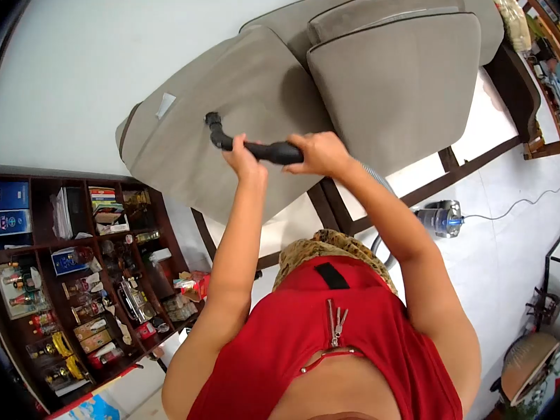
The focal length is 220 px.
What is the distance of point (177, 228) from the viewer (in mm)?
1629

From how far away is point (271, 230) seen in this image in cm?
115.7

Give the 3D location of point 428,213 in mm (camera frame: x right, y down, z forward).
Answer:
(871, 31, 1046)

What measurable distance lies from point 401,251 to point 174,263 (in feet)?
5.515

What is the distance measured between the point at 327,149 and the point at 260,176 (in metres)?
0.138

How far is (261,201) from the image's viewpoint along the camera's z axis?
42.4cm

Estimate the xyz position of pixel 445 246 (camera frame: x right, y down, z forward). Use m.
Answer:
(1.342, 0.317, 1.356)

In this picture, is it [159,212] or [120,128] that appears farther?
[159,212]

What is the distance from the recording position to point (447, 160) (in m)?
0.939

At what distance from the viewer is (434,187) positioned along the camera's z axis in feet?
3.313

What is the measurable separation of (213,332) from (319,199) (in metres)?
0.950

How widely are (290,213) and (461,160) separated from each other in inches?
42.45

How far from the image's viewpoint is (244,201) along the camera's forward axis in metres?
0.401

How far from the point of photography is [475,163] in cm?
87.4

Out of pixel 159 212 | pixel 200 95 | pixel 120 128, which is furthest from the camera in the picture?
pixel 159 212

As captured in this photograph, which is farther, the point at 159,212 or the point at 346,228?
the point at 159,212

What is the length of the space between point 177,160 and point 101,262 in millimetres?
845

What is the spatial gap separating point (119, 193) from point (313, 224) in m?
1.354

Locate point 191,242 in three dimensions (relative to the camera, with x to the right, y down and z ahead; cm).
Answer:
(-67.9, 25.7, 154.2)

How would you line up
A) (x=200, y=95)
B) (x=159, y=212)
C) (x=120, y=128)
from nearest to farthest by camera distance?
(x=200, y=95), (x=120, y=128), (x=159, y=212)

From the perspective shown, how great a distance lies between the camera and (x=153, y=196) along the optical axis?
64.85 inches

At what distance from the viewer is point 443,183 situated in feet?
3.245
